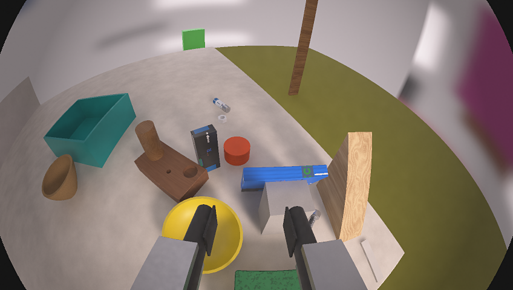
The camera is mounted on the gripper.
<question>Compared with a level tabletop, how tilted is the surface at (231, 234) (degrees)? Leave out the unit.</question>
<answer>42</answer>
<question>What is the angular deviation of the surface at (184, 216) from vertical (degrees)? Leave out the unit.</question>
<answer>44</answer>
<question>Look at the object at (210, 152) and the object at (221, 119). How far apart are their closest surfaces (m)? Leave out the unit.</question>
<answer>0.093</answer>
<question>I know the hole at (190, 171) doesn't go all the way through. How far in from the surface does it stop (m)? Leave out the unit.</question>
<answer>0.006</answer>
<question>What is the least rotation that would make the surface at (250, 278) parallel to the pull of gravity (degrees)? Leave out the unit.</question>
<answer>90</answer>
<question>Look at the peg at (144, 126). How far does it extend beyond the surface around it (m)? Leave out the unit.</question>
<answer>0.053</answer>
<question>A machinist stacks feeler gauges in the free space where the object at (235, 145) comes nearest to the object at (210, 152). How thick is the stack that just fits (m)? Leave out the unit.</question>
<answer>0.013</answer>
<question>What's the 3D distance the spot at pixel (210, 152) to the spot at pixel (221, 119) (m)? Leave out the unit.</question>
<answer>0.117</answer>
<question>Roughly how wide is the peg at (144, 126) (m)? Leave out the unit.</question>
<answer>0.029</answer>
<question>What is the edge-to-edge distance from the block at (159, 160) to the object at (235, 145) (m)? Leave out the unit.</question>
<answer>0.040</answer>
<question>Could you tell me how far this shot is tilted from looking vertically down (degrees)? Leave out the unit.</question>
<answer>45</answer>
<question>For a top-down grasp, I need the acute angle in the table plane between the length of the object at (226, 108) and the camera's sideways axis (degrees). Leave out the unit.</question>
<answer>47</answer>
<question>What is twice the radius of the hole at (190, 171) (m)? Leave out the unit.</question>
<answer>0.021</answer>
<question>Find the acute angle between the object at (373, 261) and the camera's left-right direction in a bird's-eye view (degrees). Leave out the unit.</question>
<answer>75</answer>
